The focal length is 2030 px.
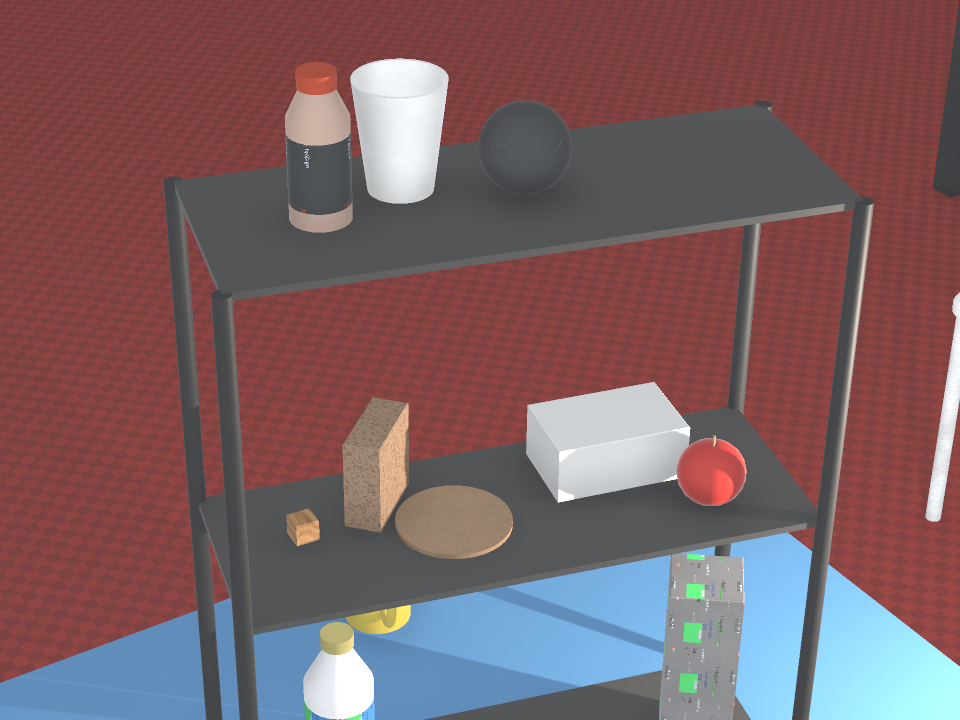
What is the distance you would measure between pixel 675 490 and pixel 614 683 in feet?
1.061

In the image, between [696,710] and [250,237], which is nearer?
[250,237]

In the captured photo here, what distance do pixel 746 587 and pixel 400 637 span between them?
0.376 metres

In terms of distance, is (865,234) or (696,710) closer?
(865,234)

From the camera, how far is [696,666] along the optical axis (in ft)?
6.113

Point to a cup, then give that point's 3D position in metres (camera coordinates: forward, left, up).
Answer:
(399, 126), at (1.523, 0.060, 0.175)

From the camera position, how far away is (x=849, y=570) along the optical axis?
11.940 ft

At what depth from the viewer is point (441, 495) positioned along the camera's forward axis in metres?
1.756

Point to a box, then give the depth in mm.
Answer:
(605,441), 1742 mm

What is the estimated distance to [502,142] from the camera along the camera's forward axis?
1537 mm

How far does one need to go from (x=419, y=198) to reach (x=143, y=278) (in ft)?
9.936

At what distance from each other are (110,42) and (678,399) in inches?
90.66

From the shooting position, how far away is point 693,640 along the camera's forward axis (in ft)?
6.062

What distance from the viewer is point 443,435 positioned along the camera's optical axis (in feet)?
13.106

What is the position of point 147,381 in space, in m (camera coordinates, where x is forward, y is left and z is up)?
(4.152, 0.679, -0.044)

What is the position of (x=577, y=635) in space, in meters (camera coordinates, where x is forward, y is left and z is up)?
(2.091, -0.100, -0.284)

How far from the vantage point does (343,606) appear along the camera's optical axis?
1.631 metres

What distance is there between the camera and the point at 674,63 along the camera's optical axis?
218.98 inches
